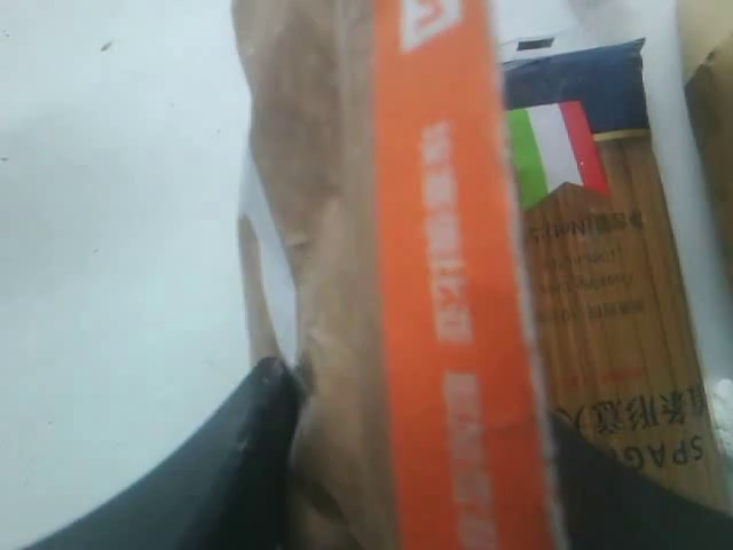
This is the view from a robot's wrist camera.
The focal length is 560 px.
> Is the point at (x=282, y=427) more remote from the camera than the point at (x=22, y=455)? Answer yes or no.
No.
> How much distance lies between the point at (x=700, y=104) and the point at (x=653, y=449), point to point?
~115 mm
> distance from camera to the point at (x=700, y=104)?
The camera is 191 mm from the point at (x=700, y=104).
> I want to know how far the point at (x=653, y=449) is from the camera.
The point at (x=653, y=449) sits about 184 mm away.
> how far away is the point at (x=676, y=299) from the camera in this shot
Somewhere near 194 mm.
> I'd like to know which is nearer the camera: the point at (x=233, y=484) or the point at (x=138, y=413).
The point at (x=233, y=484) is closer to the camera.
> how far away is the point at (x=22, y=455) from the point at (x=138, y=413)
About 46 mm.
